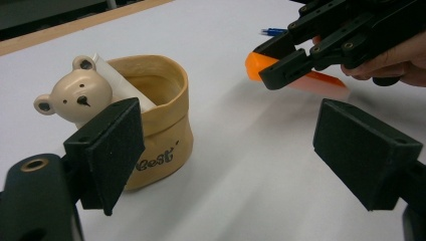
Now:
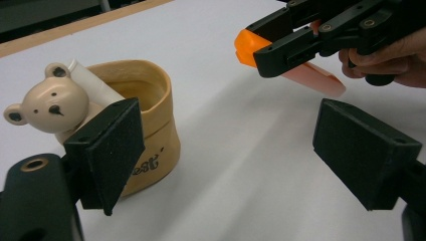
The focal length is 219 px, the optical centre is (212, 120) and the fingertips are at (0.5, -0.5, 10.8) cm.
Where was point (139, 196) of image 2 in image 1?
[151, 188]
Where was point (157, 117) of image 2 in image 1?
[175, 111]
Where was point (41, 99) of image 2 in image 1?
[69, 90]
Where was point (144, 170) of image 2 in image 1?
[159, 162]
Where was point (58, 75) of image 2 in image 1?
[85, 68]
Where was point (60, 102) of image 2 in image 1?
[87, 94]
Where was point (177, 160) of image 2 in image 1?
[189, 153]
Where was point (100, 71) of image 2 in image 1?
[118, 65]
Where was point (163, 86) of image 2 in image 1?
[179, 82]
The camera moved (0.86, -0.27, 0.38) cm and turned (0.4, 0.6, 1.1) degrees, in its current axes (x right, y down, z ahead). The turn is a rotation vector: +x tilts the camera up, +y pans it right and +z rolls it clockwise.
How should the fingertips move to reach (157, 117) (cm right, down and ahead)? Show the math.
Same point in image 1: (175, 111)
Lens distortion: small, but the parallax is too slight for a reliable depth
Estimated depth: about 13.5 cm
Right of the camera = (x - centre x) * depth / focal length = (157 - 212) * 13.5 / 219 = -3.4 cm
Down from the camera = (y - centre y) * depth / focal length = (117 - 120) * 13.5 / 219 = -0.2 cm
From the fingertips = (right, down, depth) - fingertips = (-3.4, -0.2, 13.5) - (0.5, -0.5, 10.8) = (-3.9, 0.3, 2.7) cm
Between the fingers? no
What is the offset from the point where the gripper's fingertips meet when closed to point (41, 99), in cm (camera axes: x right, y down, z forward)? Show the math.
Same point in image 1: (69, 90)
Lens distortion: small
With the camera's turn undone = (69, 90) rotated by (-0.4, -0.6, -1.1) degrees = (65, 94)
Disparity in x = 65 - 41 = 24 px
Pixels from centre = 65 - 212 = -147 px
Depth = (focal length * move right - pixels from centre * move ahead) / disparity = (219 * 0.86 - (-147) * 0.38) / 24 = (188.34 - (-55.86)) / 24 = 244.2 / 24 = 10.2 cm
Right of the camera = (x - centre x) * depth / focal length = (41 - 212) * 10.2 / 219 = -8.0 cm
Down from the camera = (y - centre y) * depth / focal length = (99 - 120) * 10.2 / 219 = -1.0 cm
From the fingertips = (right, down, depth) - fingertips = (-8.0, -1.0, 10.2) - (0.5, -0.5, 10.8) = (-8.5, -0.5, -0.6) cm
Between the fingers? no
